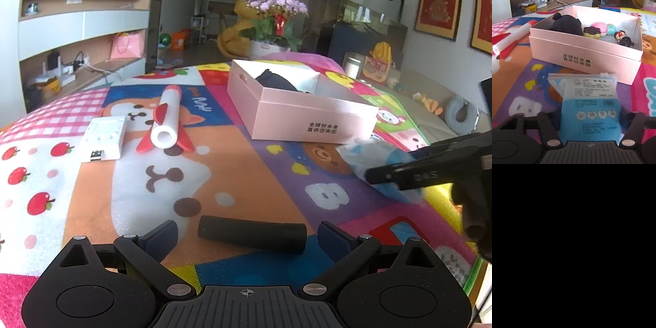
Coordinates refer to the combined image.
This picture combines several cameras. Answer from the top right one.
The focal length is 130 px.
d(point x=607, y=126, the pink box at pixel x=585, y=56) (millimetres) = 123
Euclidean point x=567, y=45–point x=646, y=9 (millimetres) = 753
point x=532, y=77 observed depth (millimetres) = 214
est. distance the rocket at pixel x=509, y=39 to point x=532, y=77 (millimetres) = 143
